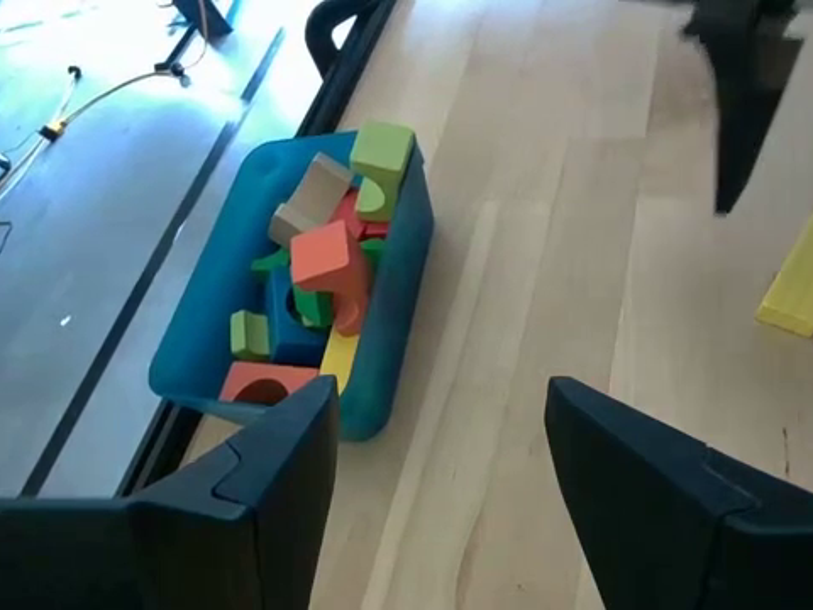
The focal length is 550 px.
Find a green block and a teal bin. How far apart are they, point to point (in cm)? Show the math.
Green block: pixel (248, 322), depth ≈ 34.3 cm
Teal bin: pixel (192, 361), depth ≈ 32.3 cm
Gap in the image plane ≈ 3.6 cm
Depth gap = 34.3 − 32.3 = 2.0 cm
Total distance = √(gap in the image plane² + depth gap²) = √(3.6² + 2.0²) = 4.1 cm
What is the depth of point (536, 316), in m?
0.31
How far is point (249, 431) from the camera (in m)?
0.08
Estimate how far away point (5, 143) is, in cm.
283.9
